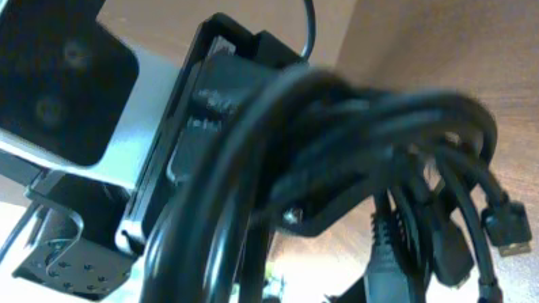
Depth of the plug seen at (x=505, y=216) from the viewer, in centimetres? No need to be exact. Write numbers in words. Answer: Sixteen centimetres.
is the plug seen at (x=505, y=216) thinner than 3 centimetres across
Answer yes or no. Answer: Yes.
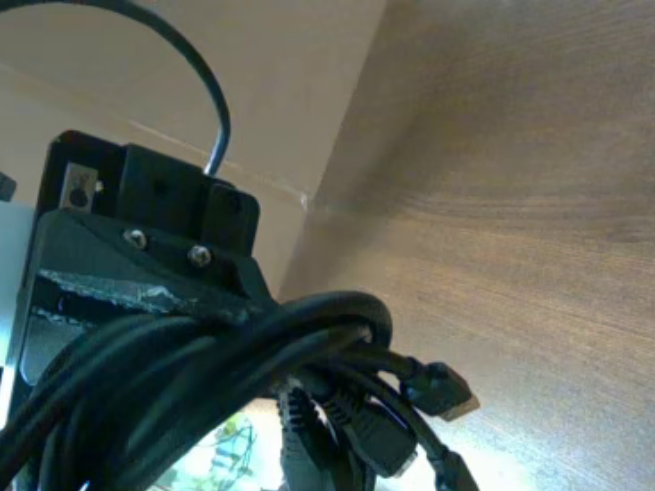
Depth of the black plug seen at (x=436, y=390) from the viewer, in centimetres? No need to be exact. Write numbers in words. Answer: Seventeen centimetres.
